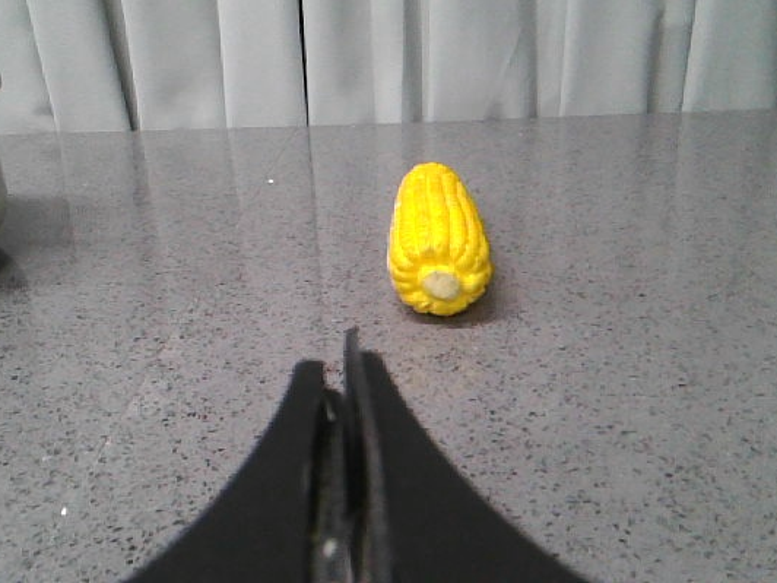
How far must I translate sideways so my jaws align with the corn at 437,240 (centimetres)? A rough figure will do.

right: 5 centimeters

How far is the corn at 437,240 beyond where the jaws currently end, along the gripper axis (centimetres)? A rough figure will do.

22 centimeters

